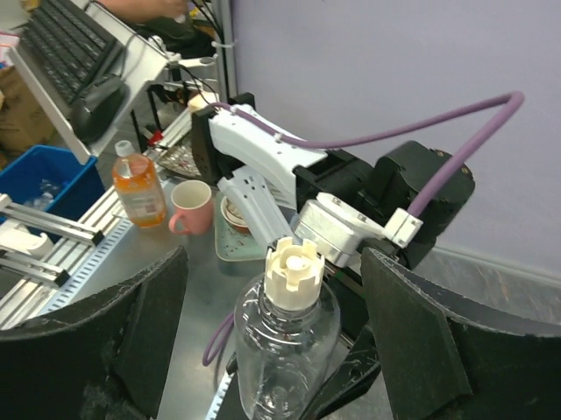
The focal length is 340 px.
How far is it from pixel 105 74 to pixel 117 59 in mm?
30

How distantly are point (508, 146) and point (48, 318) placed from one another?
70.9 centimetres

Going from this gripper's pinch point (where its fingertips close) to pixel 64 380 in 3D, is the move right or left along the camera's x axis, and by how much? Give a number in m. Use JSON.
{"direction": "left", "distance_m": 0.037}

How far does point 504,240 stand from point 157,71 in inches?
30.11

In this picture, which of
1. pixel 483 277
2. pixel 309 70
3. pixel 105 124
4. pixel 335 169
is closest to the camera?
pixel 335 169

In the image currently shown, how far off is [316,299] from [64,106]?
1.763ft

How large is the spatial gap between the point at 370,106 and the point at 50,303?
0.716 m

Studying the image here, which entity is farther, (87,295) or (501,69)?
(87,295)

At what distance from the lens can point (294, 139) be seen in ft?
1.263

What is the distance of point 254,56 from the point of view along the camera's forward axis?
0.645 meters

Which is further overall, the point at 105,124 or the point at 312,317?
the point at 105,124

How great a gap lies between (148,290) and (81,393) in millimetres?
37

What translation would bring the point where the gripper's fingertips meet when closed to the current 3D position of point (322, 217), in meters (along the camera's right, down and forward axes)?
(0.028, -0.017, 0.056)

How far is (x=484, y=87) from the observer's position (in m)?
0.546

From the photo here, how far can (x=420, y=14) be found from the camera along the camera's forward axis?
50.5cm

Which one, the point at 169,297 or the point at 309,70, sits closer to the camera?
the point at 169,297

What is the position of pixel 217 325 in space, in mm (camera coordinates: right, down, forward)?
(-113, 213, 630)

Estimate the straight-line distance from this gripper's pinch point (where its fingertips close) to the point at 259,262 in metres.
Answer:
0.579

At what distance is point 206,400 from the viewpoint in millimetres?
547

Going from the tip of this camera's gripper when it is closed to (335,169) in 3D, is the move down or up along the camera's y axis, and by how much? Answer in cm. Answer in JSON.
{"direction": "up", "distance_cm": 6.3}

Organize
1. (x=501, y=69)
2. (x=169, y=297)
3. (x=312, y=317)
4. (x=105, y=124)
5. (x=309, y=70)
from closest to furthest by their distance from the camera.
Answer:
(x=169, y=297), (x=312, y=317), (x=105, y=124), (x=501, y=69), (x=309, y=70)

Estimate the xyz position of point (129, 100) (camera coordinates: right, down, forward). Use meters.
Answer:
(-0.211, -0.156, 0.480)

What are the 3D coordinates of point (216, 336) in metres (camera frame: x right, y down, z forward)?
(-0.111, 0.225, 0.611)

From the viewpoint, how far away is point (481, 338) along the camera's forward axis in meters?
0.062

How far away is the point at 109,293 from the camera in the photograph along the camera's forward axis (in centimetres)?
9.6

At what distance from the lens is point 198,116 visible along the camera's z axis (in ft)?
1.480

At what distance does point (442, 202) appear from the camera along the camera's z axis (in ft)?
0.768
